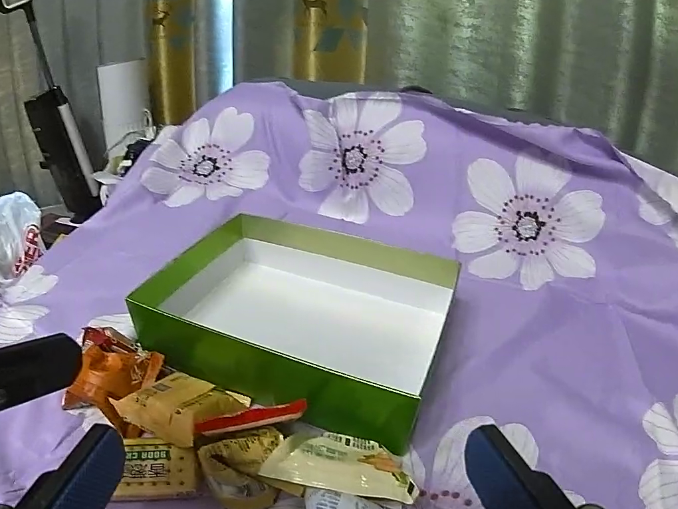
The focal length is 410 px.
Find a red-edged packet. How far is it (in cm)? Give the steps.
Pixel: (262, 416)
Edge pixels: (194, 430), (306, 406)
Size in pixels = sqrt((306 - 194)^2 + (430 - 406)^2) = 115 px
True size: about 7.3 cm
Depth = focal length * true size / size in pixels = 410 * 7.3 / 115 = 26.0 cm
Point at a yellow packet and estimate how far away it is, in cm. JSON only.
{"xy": [332, 460], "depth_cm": 24.3}
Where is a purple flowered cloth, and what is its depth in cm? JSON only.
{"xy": [605, 329], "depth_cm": 40.0}
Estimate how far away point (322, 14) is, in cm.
84.7
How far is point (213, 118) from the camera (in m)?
0.724
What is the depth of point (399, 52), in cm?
85.4
